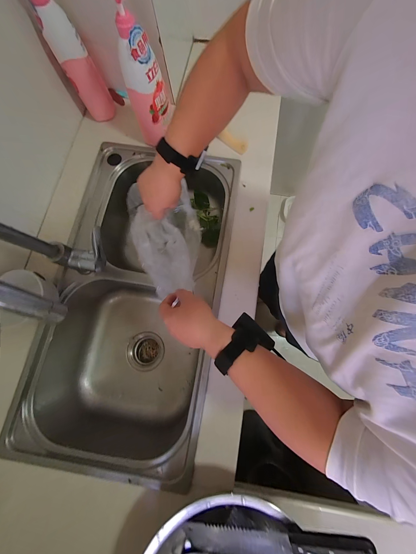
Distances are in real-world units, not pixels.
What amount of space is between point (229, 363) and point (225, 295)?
224mm

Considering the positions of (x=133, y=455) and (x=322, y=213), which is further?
(x=133, y=455)

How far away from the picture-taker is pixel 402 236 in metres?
0.149

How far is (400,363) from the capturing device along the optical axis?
15.4 cm

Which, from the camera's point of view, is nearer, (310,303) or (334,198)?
(334,198)

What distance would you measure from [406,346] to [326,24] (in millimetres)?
250

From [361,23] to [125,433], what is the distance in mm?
773

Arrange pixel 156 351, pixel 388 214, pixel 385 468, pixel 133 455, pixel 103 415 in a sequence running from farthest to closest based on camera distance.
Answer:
pixel 156 351, pixel 103 415, pixel 133 455, pixel 385 468, pixel 388 214

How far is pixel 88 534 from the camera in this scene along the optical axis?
519 millimetres

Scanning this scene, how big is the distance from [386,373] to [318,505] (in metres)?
0.460

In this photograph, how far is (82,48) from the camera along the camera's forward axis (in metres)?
0.453

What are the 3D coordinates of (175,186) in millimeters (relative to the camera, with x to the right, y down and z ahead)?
(-60, -173, 386)

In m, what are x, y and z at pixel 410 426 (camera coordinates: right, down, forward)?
(0.153, 0.112, 0.155)

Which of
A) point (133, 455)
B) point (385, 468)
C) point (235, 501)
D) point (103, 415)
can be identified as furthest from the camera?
point (103, 415)

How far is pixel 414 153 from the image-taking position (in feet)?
0.421

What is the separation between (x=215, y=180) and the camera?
0.579m

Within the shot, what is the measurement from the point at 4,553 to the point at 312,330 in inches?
30.01

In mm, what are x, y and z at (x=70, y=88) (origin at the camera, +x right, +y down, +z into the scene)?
(-344, -476, 512)

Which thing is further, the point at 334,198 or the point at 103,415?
the point at 103,415

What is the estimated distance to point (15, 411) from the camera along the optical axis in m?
0.456

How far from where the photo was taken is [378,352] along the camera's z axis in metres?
0.164

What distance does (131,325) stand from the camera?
67.5cm

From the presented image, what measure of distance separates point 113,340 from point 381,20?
0.752m
